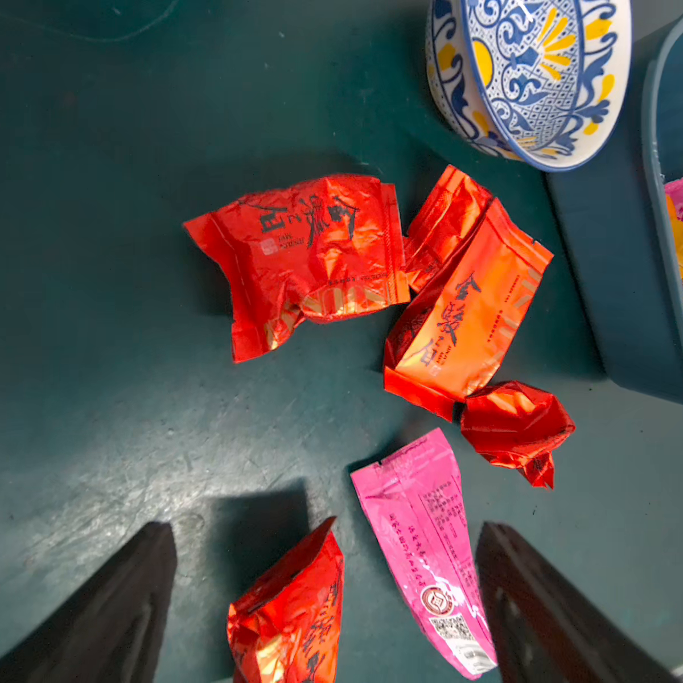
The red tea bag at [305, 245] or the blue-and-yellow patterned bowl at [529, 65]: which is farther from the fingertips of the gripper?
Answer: blue-and-yellow patterned bowl
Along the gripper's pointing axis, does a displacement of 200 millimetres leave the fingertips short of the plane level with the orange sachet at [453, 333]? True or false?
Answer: False.
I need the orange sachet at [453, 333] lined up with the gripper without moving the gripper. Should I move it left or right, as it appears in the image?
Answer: left
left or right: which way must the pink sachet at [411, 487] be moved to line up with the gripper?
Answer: left
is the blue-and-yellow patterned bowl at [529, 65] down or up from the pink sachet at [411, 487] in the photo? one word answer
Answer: up
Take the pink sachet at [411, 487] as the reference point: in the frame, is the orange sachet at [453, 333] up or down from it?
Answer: up
